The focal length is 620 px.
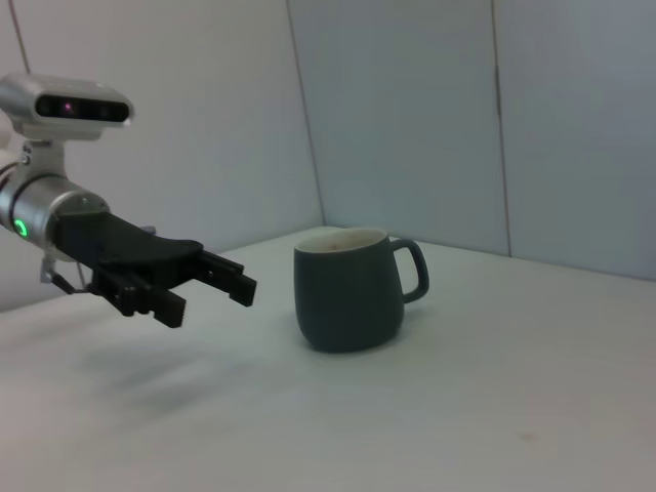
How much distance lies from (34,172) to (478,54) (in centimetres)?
45.6

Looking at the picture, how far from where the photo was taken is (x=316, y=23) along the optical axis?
36.49 inches

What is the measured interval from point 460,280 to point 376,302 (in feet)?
0.574

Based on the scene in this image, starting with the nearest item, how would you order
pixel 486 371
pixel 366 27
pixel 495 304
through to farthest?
pixel 486 371 < pixel 495 304 < pixel 366 27

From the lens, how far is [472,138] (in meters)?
0.710

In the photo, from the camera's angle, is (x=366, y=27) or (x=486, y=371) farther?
(x=366, y=27)

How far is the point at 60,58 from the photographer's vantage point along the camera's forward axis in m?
0.824

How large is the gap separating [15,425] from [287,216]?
59.5 cm

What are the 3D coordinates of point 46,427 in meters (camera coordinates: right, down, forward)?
(-0.210, 0.131, 0.456)

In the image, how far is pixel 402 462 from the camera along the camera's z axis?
0.352 metres

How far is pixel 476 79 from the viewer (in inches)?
26.99

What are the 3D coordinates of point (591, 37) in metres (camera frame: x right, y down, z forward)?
(0.229, -0.187, 0.558)

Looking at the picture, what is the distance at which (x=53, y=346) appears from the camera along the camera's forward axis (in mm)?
626

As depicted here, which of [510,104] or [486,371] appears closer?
[486,371]

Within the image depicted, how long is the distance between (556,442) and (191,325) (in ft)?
1.282

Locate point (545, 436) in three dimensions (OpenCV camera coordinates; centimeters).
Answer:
(12.1, 10.8, 35.9)

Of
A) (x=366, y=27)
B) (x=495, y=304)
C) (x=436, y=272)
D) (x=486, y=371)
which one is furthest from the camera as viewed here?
(x=366, y=27)

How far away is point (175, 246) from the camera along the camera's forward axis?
18.43 inches

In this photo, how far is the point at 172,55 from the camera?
0.898 metres

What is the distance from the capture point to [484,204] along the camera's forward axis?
2.348 ft

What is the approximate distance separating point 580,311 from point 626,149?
0.152 m

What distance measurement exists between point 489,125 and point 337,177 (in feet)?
1.092
